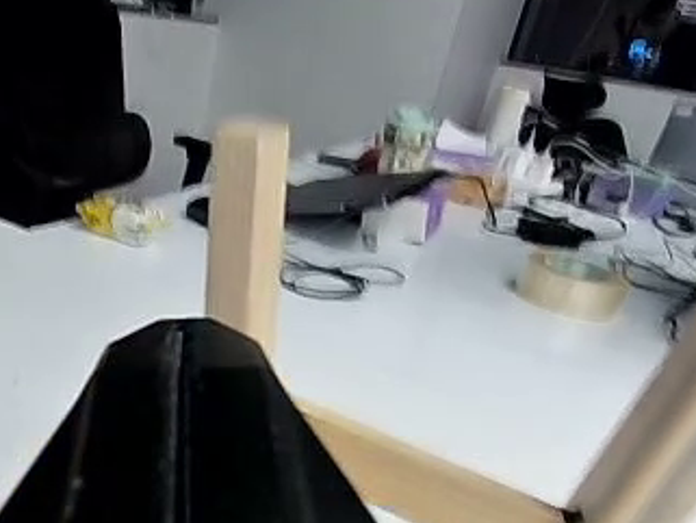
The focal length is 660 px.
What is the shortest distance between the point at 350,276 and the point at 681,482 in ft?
1.97

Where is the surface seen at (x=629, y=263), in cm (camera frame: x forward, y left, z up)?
(111.6, -41.3, -0.7)

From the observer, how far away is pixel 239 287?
8.46 inches

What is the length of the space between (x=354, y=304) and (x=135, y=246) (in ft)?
0.85

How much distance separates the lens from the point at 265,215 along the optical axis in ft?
0.71

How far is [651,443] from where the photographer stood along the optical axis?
20.9cm

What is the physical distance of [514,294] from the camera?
2.892ft

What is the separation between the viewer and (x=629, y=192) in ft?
4.82

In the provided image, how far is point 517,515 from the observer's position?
8.82 inches

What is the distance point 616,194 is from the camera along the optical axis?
149.1cm

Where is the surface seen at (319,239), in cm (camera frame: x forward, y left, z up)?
(91.6, 3.9, 2.9)

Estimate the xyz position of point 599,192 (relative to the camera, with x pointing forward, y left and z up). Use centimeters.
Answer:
(149.7, -49.5, 13.7)

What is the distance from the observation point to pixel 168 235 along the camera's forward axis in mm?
802

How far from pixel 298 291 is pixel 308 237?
0.660 feet

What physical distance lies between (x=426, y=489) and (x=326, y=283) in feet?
1.80

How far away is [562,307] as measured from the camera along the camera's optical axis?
856mm
